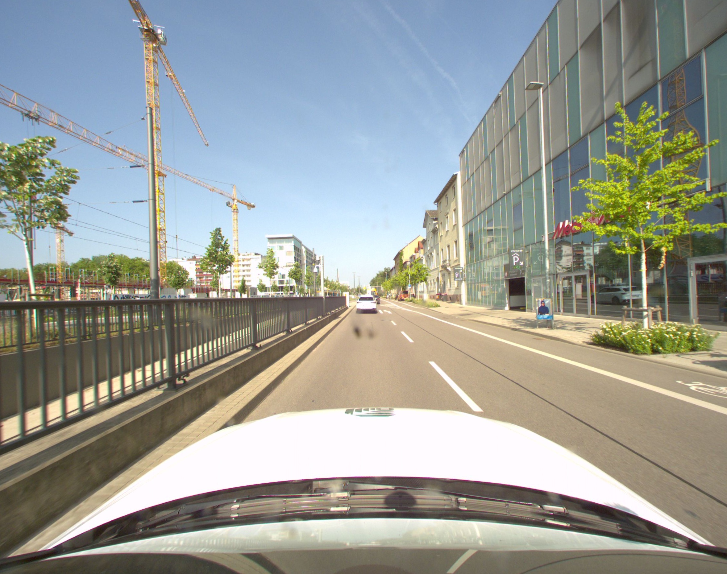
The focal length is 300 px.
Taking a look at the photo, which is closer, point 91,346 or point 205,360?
point 91,346

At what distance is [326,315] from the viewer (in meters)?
15.3

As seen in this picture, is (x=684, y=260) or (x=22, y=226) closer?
(x=22, y=226)

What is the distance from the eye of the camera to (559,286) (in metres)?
17.3

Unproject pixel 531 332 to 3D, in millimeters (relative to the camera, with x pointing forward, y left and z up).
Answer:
(11952, -6741, -1809)

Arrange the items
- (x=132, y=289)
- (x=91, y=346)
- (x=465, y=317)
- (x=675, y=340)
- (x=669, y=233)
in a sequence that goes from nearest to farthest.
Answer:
(x=91, y=346) < (x=675, y=340) < (x=669, y=233) < (x=465, y=317) < (x=132, y=289)

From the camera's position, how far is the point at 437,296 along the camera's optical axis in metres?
44.7

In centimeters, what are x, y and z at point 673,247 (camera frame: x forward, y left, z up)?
(797, -827, 104)

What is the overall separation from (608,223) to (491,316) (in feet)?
34.7

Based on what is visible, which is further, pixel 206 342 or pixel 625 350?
pixel 625 350

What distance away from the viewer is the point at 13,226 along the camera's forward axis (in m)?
8.03

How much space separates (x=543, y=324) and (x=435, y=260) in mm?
36263

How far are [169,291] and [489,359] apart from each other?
251 feet

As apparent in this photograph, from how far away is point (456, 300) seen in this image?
37603mm

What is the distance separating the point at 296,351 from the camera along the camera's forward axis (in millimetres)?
7554

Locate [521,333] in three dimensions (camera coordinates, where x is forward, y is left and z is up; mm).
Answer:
(12173, -6444, -1874)

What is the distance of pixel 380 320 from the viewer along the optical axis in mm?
19119

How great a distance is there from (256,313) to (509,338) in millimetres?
8914

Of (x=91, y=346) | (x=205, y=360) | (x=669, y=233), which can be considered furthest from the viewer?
(x=669, y=233)

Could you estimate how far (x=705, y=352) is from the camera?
23.1ft

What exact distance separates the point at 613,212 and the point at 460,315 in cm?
1479

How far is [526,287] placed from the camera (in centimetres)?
2112

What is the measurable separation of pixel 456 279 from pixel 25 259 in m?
33.0
